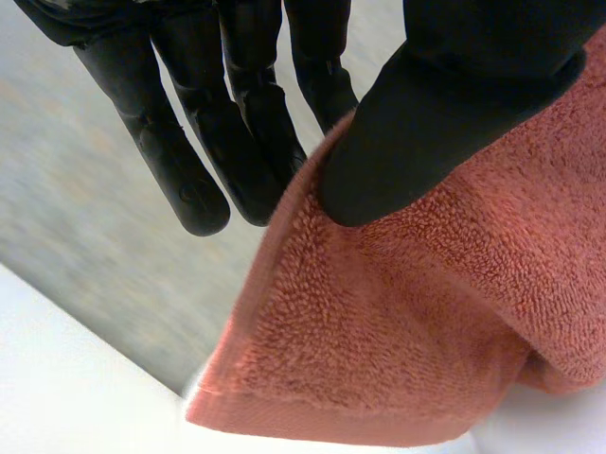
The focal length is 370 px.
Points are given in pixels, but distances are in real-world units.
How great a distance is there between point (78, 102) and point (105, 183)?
141mm

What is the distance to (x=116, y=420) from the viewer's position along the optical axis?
22.04 inches

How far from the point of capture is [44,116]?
2.030ft

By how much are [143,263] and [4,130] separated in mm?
310

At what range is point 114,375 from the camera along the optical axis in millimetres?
637

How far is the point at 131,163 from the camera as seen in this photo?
0.669 meters

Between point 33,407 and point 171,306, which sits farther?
point 171,306

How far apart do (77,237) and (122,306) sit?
151mm

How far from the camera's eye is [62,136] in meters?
0.630

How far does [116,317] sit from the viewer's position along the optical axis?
0.698m

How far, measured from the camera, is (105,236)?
67.3cm

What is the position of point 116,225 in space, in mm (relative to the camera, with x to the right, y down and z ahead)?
(-342, -8, 676)

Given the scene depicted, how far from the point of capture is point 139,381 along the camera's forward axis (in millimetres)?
676

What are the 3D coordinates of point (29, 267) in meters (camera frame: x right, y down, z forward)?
(-0.478, 0.065, 0.643)

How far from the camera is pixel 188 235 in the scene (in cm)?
71.7

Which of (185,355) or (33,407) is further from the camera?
(185,355)

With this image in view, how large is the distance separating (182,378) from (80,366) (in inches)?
8.27

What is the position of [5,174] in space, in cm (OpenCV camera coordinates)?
(-49.7, -9.3, 61.3)

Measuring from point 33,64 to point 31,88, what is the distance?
0.038 m

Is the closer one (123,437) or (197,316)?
(123,437)

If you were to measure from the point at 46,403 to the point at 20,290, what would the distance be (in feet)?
0.740
